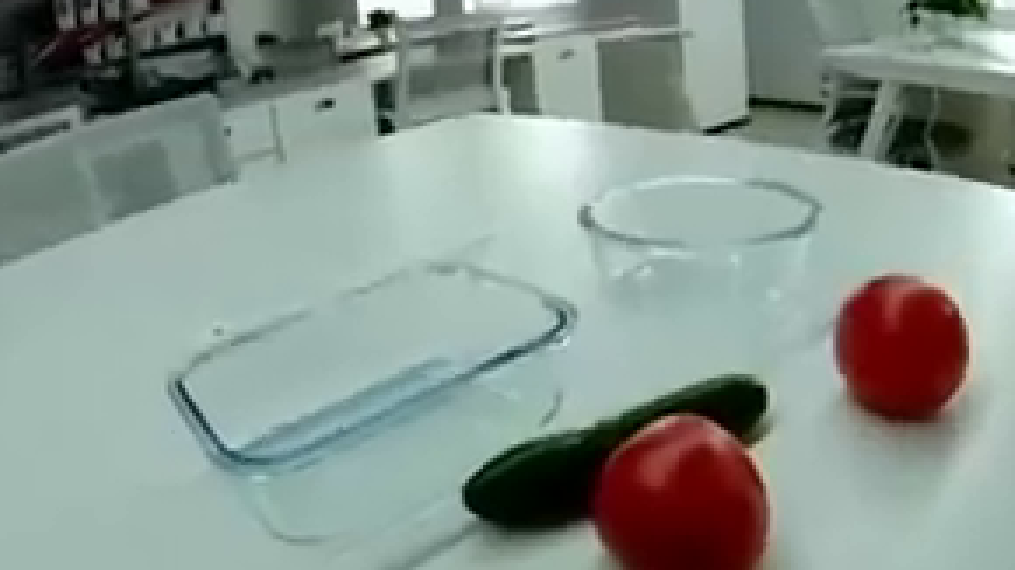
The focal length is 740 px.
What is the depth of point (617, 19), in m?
4.051
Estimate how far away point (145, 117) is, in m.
1.066
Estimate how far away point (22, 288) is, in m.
0.761
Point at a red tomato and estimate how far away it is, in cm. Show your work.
Location: (677, 508)
Opposite edges: (629, 569), (745, 452)
Span in the image = sqrt((745 - 629)**2 + (569 - 452)**2) = 165 px
True span ~ 6.0 cm
Depth = focal length * true span / span in the image = 740 * 6.0 / 165 = 26.9 cm
